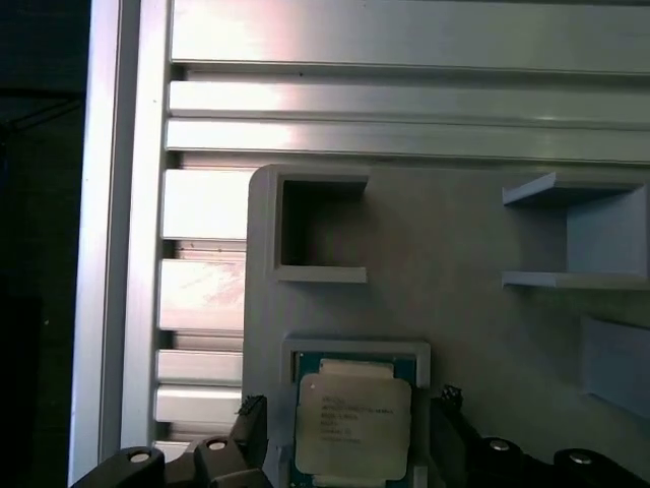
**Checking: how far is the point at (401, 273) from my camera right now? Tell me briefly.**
The point at (401, 273) lies at roughly 16.9 centimeters from the camera.

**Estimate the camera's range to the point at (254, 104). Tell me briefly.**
The point at (254, 104) sits 17.9 centimeters from the camera.

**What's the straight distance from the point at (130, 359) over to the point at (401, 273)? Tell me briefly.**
The real-world distance between the point at (130, 359) and the point at (401, 273) is approximately 12.4 centimeters.

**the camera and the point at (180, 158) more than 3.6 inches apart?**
Yes

